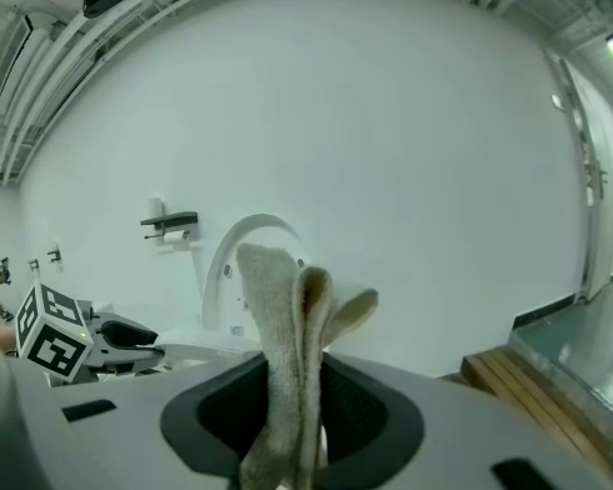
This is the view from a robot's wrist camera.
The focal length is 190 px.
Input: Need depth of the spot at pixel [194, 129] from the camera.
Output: 0.743 meters
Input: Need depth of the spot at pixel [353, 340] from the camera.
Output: 0.812 meters
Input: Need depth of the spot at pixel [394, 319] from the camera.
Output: 0.785 meters
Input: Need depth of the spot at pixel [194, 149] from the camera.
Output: 0.754 meters
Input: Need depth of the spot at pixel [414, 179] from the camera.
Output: 0.713 meters
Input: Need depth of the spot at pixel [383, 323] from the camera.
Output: 0.791 meters
